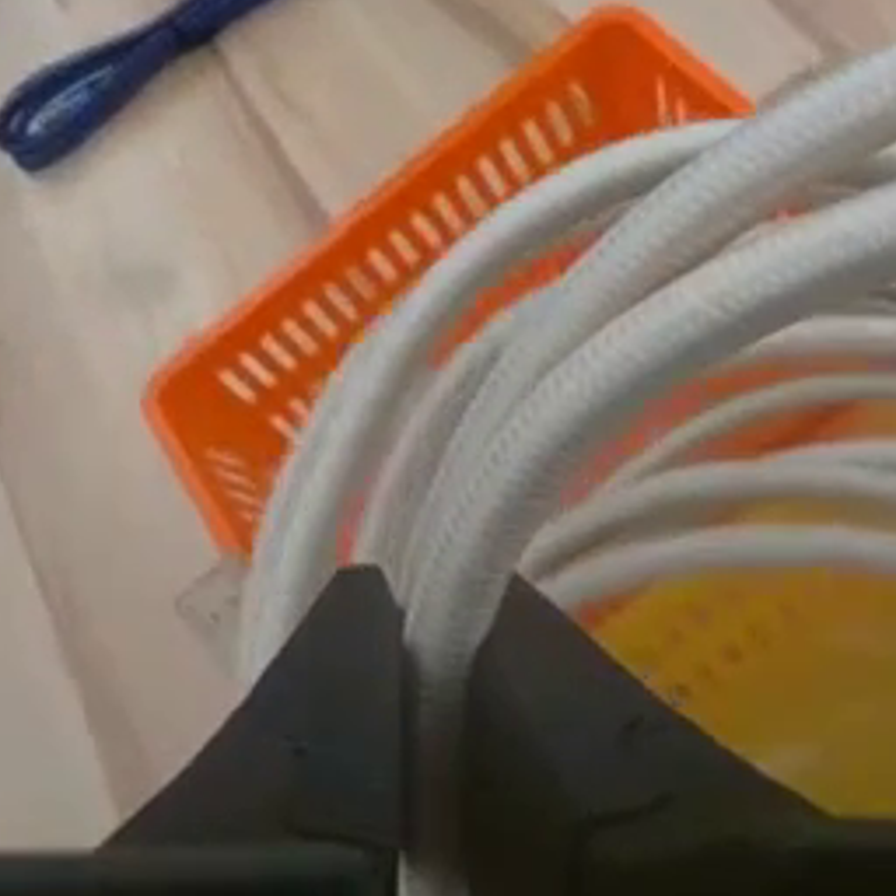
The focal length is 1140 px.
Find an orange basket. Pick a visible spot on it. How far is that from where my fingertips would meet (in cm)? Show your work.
Where the fingertips would meet: at (408, 611), depth ≈ 10.9 cm
Orange basket: at (614, 82), depth ≈ 27.6 cm
Forward = object depth - fingertip depth = 27.6 - 10.9 = 16.7 cm
Right of the fingertips ≈ 6.7 cm
Down from the fingertips ≈ -10.0 cm
Straight-line distance = √(forward² + right² + down²) = √(16.7² + 6.7² + (-10.0)²) = 20.6 cm
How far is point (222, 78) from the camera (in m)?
0.399
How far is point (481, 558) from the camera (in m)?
0.089
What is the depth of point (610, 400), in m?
0.087
